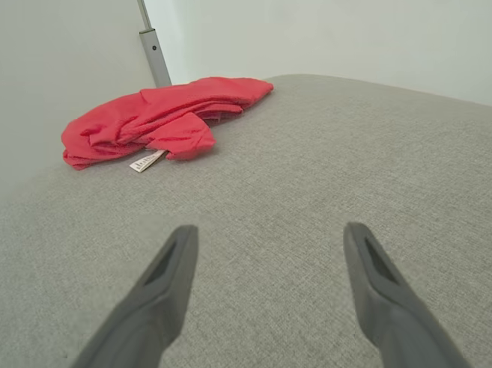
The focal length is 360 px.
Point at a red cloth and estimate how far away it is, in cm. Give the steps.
Position in the image: (151, 119)
Endpoints: (64, 143), (242, 110)
Span in pixels = sqrt((242 - 64)^2 + (143 - 110)^2) = 181 px
Actual span: about 18.9 cm
Depth = focal length * actual span / span in pixels = 360 * 18.9 / 181 = 37.6 cm
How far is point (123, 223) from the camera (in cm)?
28.1
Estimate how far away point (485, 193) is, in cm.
22.0
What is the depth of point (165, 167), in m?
0.345
